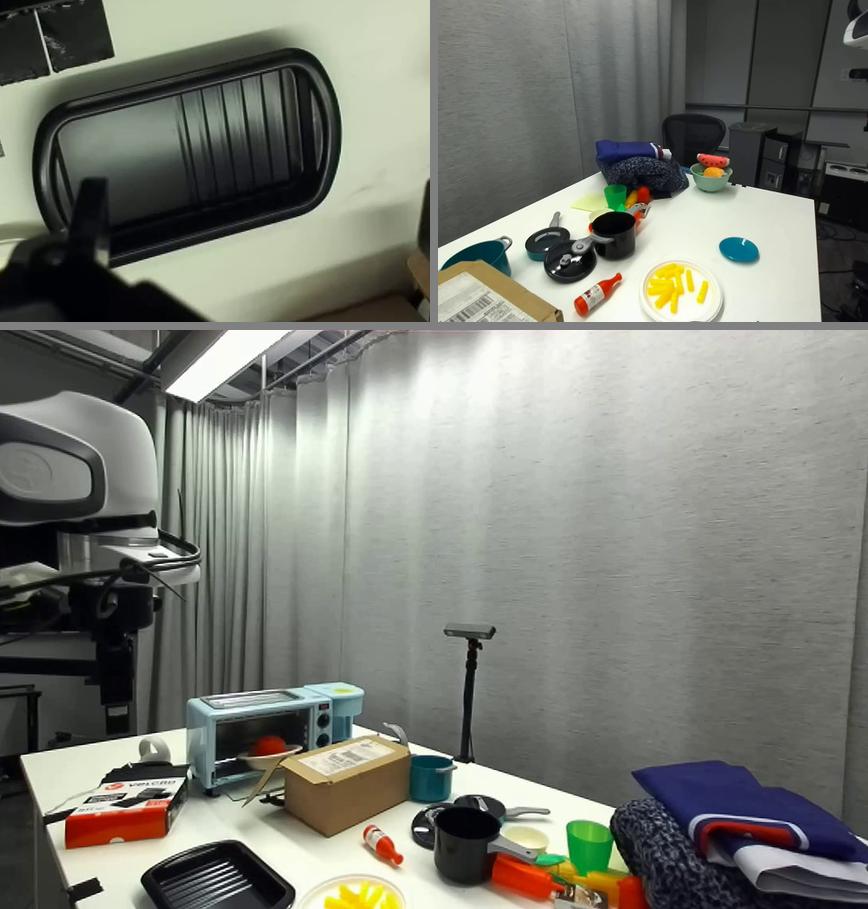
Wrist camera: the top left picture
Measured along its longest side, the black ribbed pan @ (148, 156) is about 25.6 centimeters.
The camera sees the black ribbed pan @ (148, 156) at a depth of 48.5 centimeters.
